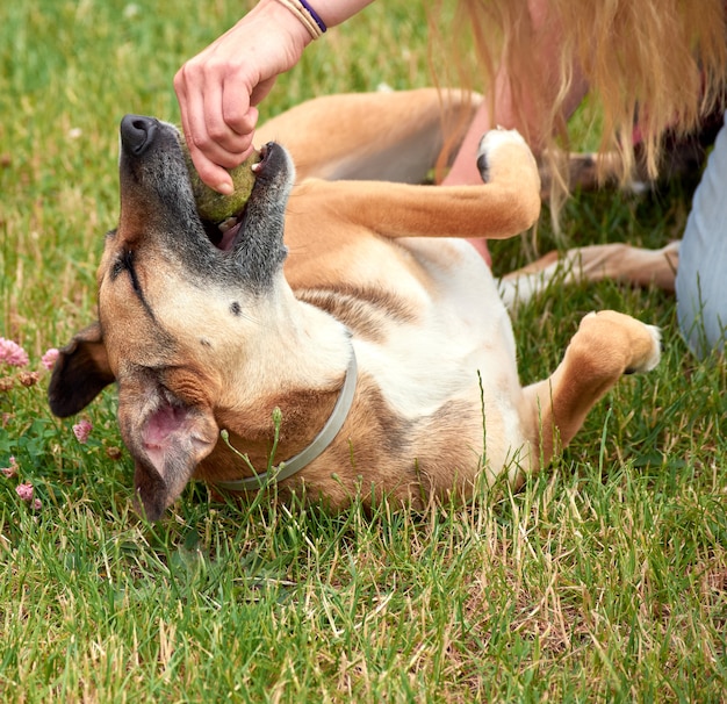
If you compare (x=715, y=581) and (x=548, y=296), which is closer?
(x=715, y=581)

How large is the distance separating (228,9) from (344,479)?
13.7 feet

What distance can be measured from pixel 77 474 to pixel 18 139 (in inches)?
97.8

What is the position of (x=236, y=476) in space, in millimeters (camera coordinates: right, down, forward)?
(-345, 339, 2805)

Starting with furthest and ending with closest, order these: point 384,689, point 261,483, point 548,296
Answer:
1. point 548,296
2. point 261,483
3. point 384,689

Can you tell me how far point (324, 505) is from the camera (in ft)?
9.31

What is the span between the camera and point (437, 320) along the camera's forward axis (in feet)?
10.4

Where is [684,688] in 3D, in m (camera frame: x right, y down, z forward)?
(0.69, 0.72, 2.21)

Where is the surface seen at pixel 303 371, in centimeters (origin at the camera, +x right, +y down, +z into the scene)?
(-16, 5, 277)

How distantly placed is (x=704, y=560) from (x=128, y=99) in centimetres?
384

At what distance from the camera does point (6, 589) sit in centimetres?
269

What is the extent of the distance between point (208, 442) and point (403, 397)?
0.62 m

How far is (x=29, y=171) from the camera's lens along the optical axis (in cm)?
489

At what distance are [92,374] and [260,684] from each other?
1.18 metres

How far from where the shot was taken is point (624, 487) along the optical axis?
296cm

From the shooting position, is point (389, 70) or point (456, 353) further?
point (389, 70)

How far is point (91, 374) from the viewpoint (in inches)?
121

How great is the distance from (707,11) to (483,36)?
0.70m

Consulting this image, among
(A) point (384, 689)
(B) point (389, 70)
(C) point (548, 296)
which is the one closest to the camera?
(A) point (384, 689)

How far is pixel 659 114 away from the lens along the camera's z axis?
3.36 m

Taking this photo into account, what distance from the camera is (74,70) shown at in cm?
557

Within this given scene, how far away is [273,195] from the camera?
282 centimetres

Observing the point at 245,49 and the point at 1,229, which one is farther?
the point at 1,229
